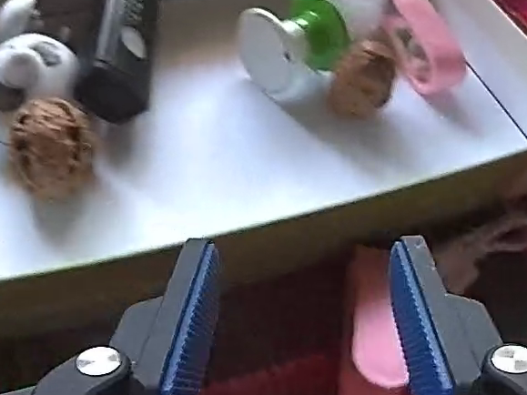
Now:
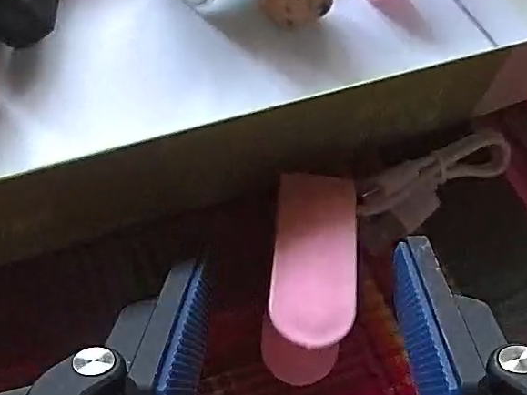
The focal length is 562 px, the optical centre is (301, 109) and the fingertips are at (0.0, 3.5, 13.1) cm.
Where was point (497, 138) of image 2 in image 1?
out of view
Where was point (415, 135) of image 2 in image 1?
[460, 215]
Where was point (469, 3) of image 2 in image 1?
[503, 96]
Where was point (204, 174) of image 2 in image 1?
[289, 250]
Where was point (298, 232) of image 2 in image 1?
[373, 299]
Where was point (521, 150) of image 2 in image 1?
out of view
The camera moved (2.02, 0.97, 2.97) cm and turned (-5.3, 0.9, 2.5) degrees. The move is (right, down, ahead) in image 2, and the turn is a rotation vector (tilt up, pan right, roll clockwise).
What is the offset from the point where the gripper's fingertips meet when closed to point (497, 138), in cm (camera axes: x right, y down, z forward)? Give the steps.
In image 1: out of view, so can't triangulate
Depth: about 16.4 cm
Right of the camera: about 6.0 cm
Down from the camera: about 0.9 cm
Offset = (right, down, depth) - fingertips = (6.0, 0.9, 16.4) - (0.0, 3.5, 13.1) = (6.0, -2.6, 3.3) cm
Would closing now pinch that exact spot? no
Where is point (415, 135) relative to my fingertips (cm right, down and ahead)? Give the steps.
In image 1: (460, 215)
Lens distortion: too large to triangulate
Depth: about 16.3 cm
Right of the camera = (x - centre x) * depth / focal length = (415 - 301) * 16.3 / 562 = 3.3 cm
Down from the camera = (y - centre y) * depth / focal length = (135 - 109) * 16.3 / 562 = 0.8 cm
Offset = (right, down, depth) - fingertips = (3.3, 0.8, 16.3) - (0.0, 3.5, 13.1) = (3.3, -2.7, 3.2) cm
Would closing now pinch that exact spot? no
